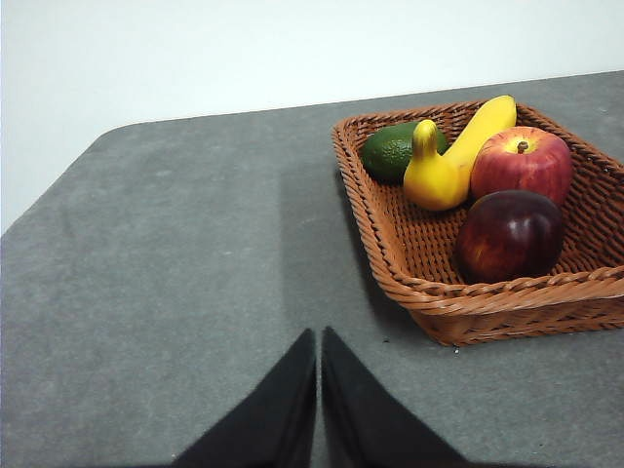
### After a 180-degree roll of the camera about its lens axis, is the plum pictured to the left or right of the green avocado?
Left

### A person stands opposite the camera, facing it. Is 'reach left from the red apple' the right advice for getting the green avocado?
No

### Someone ordered these by distance from the lens, farthest first: the plum, then the yellow banana. Is that correct or wrong?
Wrong

### If a printer prints this photo starting from its bottom edge, which of the red apple or the plum gets printed first?
The plum

### If this image were projected onto a see-through screen, is the red apple on the left or right for viewers behind the screen?
Left

